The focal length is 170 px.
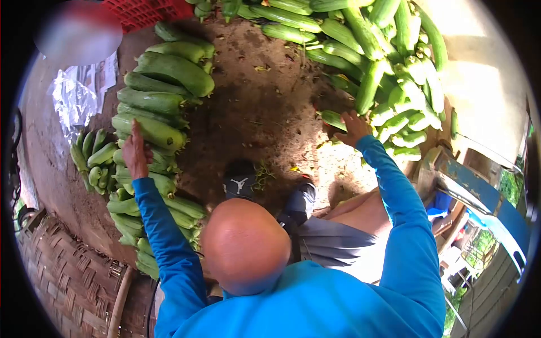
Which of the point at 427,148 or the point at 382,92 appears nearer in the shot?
the point at 382,92

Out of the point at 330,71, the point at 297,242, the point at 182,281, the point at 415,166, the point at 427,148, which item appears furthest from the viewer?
the point at 415,166

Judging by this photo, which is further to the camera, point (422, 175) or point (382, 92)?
point (422, 175)

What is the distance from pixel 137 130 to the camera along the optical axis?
298 mm

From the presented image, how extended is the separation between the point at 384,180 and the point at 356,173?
0.367m

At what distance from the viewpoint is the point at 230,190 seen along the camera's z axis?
22.59 inches

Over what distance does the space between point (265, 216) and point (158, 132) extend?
1.085ft

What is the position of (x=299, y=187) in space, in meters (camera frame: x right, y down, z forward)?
(0.096, 0.042, 0.651)

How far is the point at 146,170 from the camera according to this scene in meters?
0.322

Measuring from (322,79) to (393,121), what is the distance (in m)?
0.305

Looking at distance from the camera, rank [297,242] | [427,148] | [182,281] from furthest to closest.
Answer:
[427,148] → [297,242] → [182,281]

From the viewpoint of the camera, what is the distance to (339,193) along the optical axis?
74.4 cm

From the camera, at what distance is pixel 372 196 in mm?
433

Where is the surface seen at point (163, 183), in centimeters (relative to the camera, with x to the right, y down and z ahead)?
(-34.4, 2.2, 45.7)

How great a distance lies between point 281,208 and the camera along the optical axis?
70.3 centimetres

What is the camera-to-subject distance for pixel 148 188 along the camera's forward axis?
0.317m

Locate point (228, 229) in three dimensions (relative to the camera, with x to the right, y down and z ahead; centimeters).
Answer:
(-4.9, 5.7, 17.5)

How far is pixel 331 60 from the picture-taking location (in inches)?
17.20

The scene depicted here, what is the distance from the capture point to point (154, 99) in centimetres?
29.8

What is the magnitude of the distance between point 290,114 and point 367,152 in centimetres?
28.3

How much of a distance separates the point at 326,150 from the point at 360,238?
1.141 ft

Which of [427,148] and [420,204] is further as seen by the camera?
[427,148]

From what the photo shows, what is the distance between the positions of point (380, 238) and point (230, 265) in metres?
0.407
